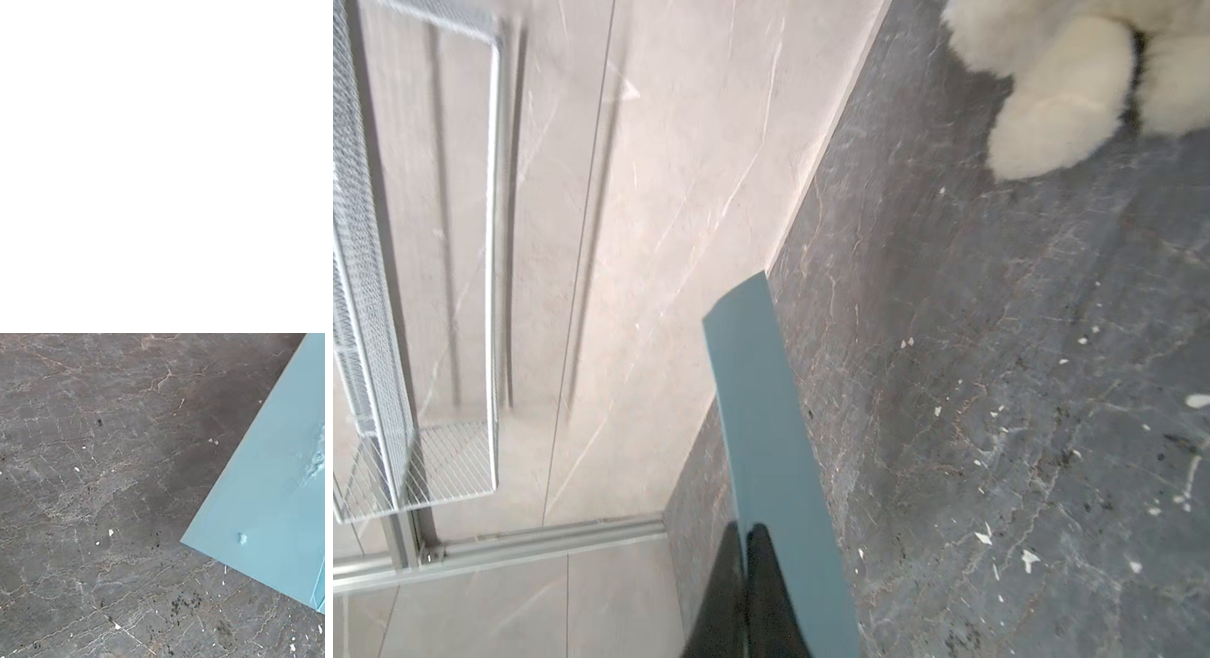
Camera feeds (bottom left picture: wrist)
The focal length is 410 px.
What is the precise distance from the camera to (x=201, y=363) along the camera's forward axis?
53.9 centimetres

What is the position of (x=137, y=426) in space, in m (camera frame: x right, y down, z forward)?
(-0.030, -0.072, 0.445)

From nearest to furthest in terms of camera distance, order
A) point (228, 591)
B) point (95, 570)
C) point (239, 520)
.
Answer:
point (239, 520)
point (95, 570)
point (228, 591)

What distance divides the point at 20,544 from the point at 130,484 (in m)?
0.12

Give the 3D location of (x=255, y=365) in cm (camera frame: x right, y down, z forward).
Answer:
(12.6, -17.0, 57.5)

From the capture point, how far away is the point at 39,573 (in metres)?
0.33

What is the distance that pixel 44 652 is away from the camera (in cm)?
30.3

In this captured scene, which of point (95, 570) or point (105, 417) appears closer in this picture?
point (95, 570)

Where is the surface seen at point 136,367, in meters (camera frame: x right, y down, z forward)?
(-0.034, -0.148, 0.495)

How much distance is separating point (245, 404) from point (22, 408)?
27.6cm

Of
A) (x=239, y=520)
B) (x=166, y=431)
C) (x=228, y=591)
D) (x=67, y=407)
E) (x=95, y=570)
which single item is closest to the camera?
(x=239, y=520)

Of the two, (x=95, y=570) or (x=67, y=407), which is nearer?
(x=95, y=570)

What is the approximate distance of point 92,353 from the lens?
0.48 metres

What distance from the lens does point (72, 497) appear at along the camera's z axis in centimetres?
37.6

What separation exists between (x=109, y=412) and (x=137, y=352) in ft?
0.36

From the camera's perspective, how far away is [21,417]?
402 mm

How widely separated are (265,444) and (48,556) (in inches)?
7.56

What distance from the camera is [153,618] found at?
34.6 cm

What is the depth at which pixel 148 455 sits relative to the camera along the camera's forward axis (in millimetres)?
431

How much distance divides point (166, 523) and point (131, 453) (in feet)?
0.26

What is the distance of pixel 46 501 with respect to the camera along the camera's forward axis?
36.5 cm

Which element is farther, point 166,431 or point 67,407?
point 166,431
